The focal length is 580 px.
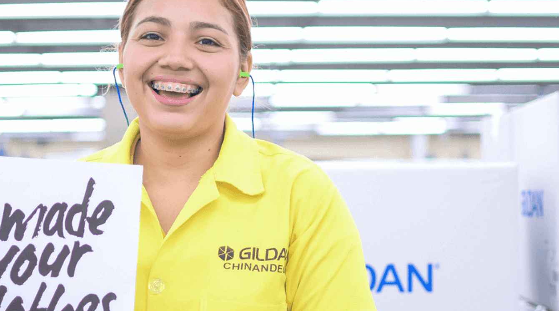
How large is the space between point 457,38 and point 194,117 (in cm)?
735

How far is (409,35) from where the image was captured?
24.6 feet

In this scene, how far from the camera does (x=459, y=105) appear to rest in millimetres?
12798

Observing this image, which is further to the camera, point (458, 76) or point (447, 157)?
point (447, 157)

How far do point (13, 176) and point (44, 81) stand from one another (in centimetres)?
1001

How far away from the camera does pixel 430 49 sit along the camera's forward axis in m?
8.19

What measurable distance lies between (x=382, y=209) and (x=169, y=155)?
0.64m

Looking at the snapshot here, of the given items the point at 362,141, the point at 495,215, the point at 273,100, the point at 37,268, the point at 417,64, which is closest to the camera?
the point at 37,268

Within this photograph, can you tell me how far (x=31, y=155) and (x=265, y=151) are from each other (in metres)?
17.3

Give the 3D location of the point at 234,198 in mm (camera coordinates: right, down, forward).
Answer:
(-81, 76, 1038)

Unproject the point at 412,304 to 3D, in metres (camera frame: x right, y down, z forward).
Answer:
(0.34, 0.38, 1.48)

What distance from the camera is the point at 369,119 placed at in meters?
14.4

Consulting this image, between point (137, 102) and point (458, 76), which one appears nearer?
point (137, 102)

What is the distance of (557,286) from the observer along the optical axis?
155 cm

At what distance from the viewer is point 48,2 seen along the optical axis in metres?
6.15

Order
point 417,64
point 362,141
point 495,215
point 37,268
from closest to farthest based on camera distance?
point 37,268 → point 495,215 → point 417,64 → point 362,141

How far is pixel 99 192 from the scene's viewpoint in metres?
0.93

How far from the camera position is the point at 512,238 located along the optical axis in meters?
1.50

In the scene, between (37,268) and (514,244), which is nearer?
(37,268)

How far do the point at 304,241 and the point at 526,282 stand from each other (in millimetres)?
1086

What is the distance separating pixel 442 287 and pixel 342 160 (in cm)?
52

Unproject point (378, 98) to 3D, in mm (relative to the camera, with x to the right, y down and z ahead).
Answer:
(2060, -1178, 12125)

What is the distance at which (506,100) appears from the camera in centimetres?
1236
